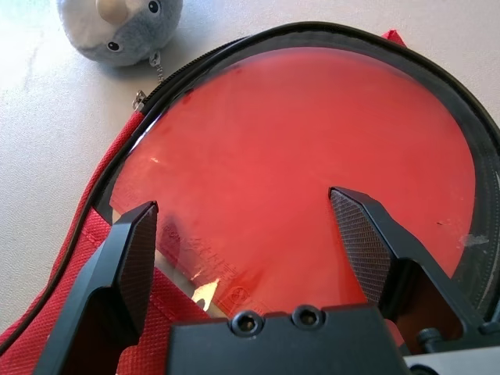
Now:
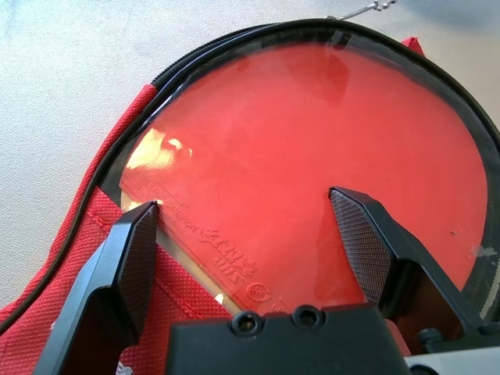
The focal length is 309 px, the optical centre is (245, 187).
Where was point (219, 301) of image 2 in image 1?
[207, 308]
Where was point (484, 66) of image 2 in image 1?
[477, 45]
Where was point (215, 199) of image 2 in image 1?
[201, 209]
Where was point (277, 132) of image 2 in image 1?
[259, 139]
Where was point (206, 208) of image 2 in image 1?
[193, 219]
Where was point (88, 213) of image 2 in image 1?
[83, 232]
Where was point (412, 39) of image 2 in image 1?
[390, 32]
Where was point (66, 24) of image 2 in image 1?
[72, 72]
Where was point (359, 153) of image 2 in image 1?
[342, 149]
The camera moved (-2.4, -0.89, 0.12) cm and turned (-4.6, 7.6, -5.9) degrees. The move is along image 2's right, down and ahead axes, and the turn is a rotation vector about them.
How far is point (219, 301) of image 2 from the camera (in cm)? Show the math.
Match in image 1: (207, 308)
Lens distortion: small
Without the rotation = (207, 308) rotated by (4.6, -7.6, 5.9) degrees = (155, 277)
Disparity in x = 155 − 219 = -64 px
Pixels from centre = 155 − 245 = -90 px
Depth = (focal length × move right − pixels from centre × move ahead) ÷ disparity = (309 × (-2.4) − (-90) × 0.12) ÷ (-64) = (-741.6 − (-10.8)) ÷ (-64) = -730.8 ÷ (-64) = 11.4 cm
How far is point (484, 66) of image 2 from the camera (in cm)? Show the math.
Match in image 1: (477, 45)
Lens distortion: small
Without the rotation = (477, 45) rotated by (4.6, -7.6, 5.9) degrees = (439, 50)
Disparity in x = 439 − 484 = -45 px
Pixels from centre = 439 − 245 = 194 px
Depth = (focal length × move right − pixels from centre × move ahead) ÷ disparity = (309 × (-2.4) − 194 × 0.12) ÷ (-45) = (-741.6 − 23.28) ÷ (-45) = -764.88 ÷ (-45) = 17.0 cm
